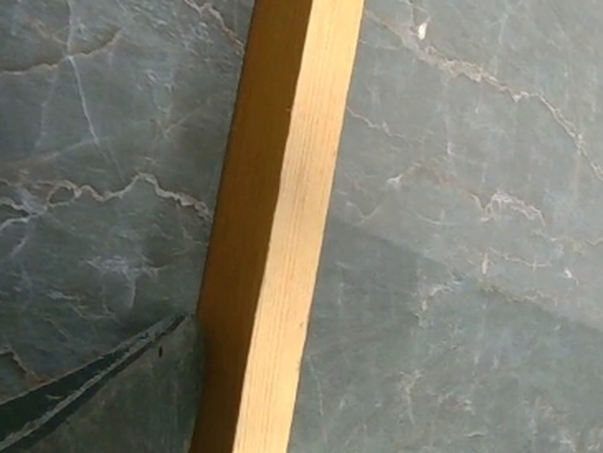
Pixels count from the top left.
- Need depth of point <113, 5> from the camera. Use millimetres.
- Approximately 146 mm
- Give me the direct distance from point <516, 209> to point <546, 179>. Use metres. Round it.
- Approximately 0.02 m
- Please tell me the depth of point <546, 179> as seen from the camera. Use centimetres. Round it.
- Approximately 26 cm
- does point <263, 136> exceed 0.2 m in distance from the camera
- No
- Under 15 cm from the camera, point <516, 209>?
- No
